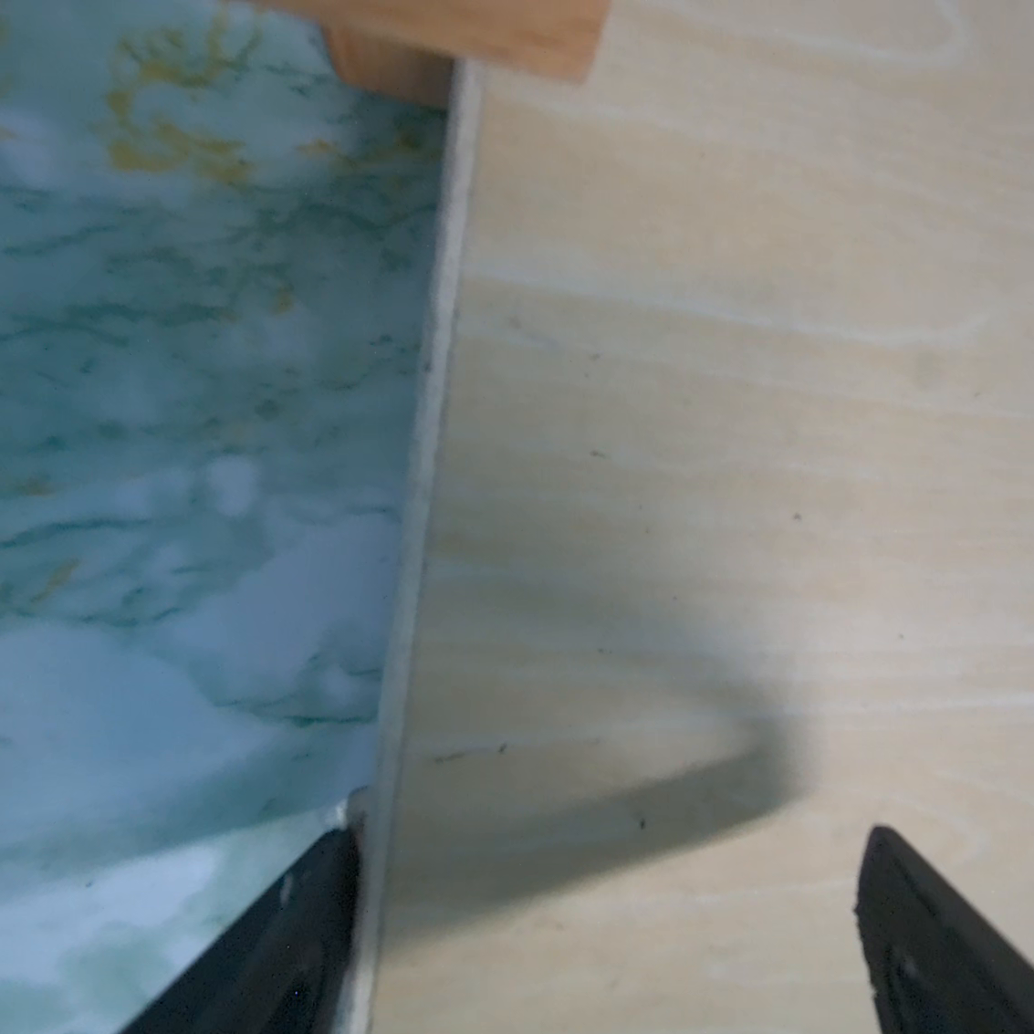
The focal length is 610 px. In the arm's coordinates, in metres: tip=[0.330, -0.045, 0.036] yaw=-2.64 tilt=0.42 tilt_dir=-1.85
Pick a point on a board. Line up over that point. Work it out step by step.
Board: pixel (876, 475)
Going straight down, the gripper lands at: (578, 819)
Error right in the image ≈ 0.053 m
Error up in the image ≈ 0.054 m
Image right, in the arm's axes = (cos(yaw), sin(yaw)) = (cos(-2.64), sin(-2.64)) = (-0.877, -0.481)
Image up, in the arm's axes = (-sin(yaw), cos(yaw)) = (0.481, -0.877)
Move = error right * image right + error up * image up = 0.053 * (-0.877, -0.481) + 0.054 * (0.481, -0.877) = (-0.021, -0.073) m
Goal = tip + move = (0.330, -0.045) + (-0.021, -0.073) = (0.309, -0.118) m
Distance to move = sqrt((-0.021)^2 + (-0.073)^2) = 0.076 m
Lined up before moving (within 0.02 m)? 0.076 >= 0.02, so no
